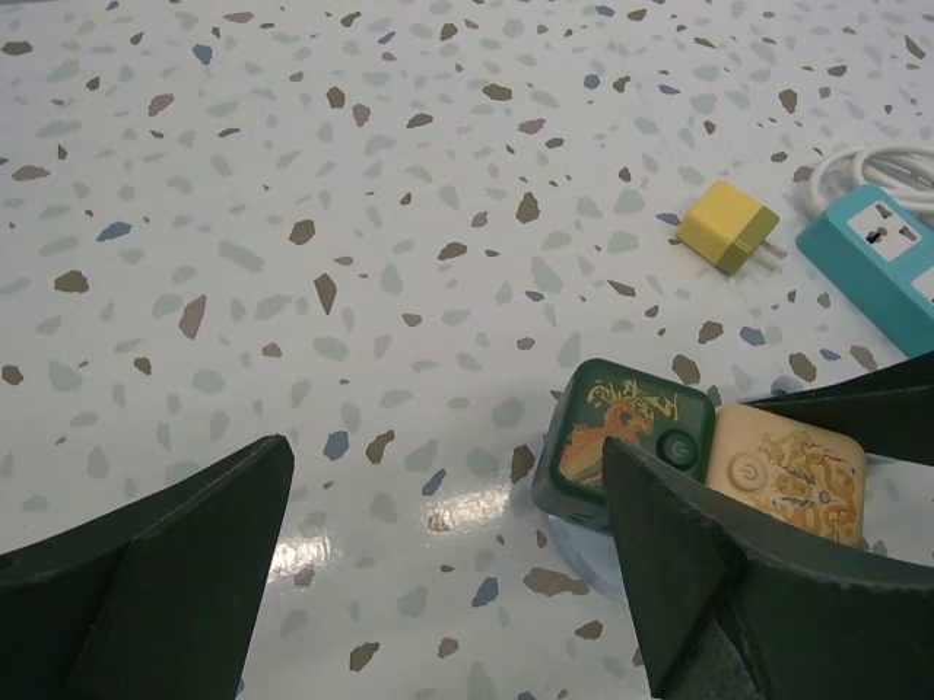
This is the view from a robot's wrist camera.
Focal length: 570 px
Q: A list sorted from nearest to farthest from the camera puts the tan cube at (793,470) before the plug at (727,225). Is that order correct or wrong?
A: correct
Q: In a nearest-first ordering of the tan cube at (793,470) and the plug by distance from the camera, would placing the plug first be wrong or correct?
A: wrong
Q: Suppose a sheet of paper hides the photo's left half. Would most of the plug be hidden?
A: no
